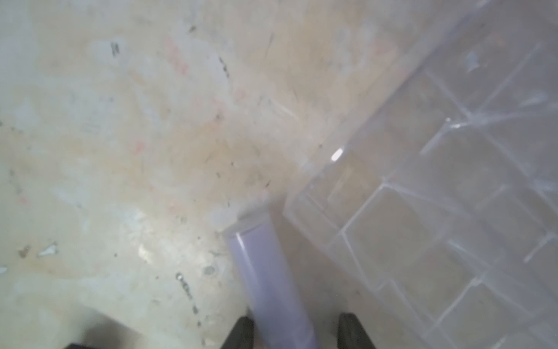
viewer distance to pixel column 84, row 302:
3.9 inches.
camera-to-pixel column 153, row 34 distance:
3.3 inches.
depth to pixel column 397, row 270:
3.5 inches.
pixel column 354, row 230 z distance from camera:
3.4 inches.
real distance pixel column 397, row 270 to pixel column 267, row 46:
3.3 inches.
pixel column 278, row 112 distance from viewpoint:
3.4 inches.
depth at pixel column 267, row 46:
3.3 inches.
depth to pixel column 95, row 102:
3.5 inches.
